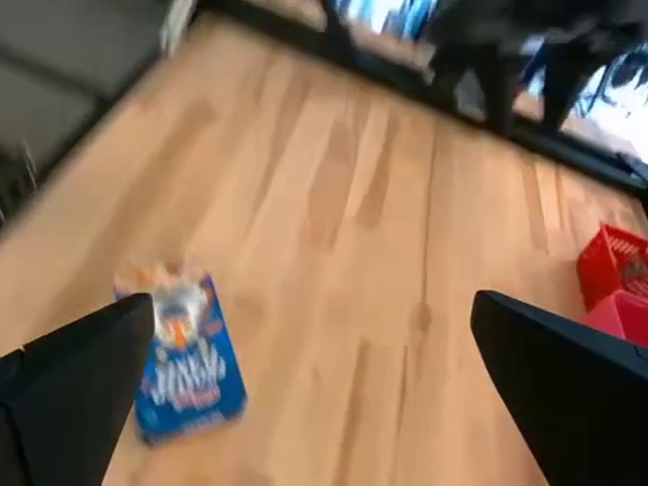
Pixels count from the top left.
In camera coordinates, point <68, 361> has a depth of 67 millimetres.
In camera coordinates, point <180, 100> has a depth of 510 millimetres.
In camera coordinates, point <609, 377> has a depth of 74 millimetres.
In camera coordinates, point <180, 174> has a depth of 444 millimetres.
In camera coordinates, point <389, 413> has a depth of 373 millimetres.
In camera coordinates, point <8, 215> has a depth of 339 millimetres.
